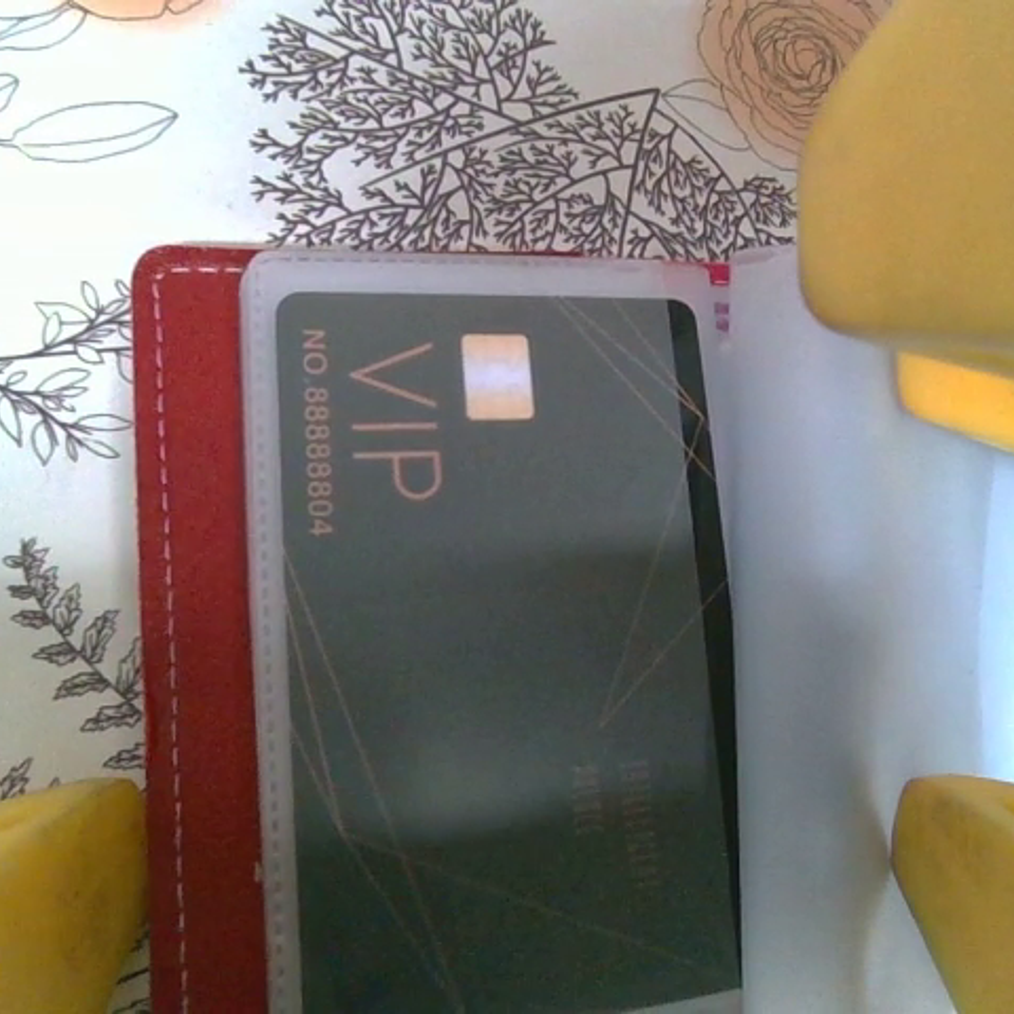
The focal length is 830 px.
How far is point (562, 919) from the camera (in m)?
0.092
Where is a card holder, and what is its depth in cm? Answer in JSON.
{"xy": [197, 632], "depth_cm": 9.3}
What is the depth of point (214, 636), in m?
0.093
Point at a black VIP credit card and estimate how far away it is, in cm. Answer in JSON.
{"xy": [482, 677], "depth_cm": 9.5}
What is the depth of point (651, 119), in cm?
12.7
